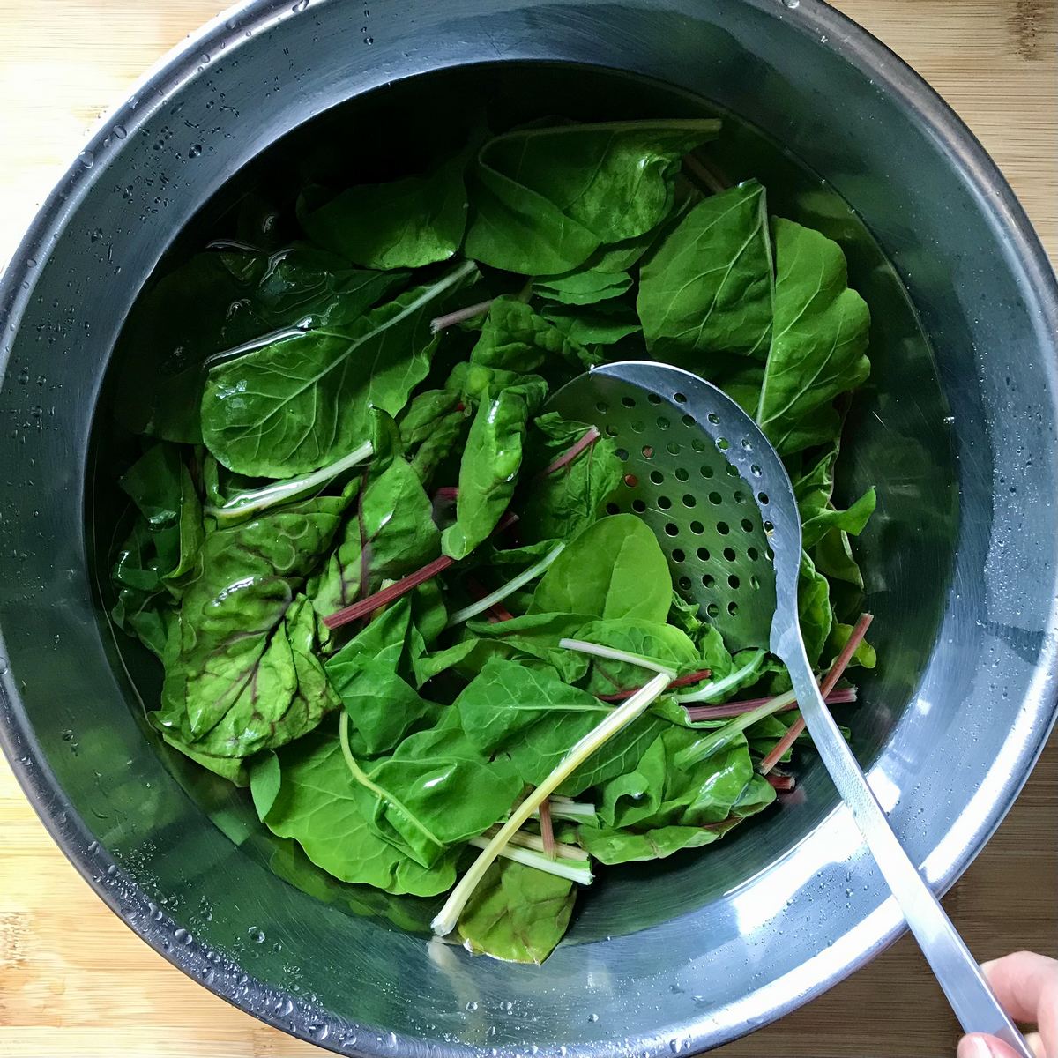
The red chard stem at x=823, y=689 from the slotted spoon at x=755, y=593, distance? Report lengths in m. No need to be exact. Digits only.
0.03
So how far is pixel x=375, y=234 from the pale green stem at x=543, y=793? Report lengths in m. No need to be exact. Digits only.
0.17
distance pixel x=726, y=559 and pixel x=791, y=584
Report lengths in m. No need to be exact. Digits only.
0.03
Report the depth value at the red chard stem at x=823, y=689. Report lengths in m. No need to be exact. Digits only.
0.38
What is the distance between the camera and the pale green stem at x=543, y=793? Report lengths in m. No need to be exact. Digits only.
0.38
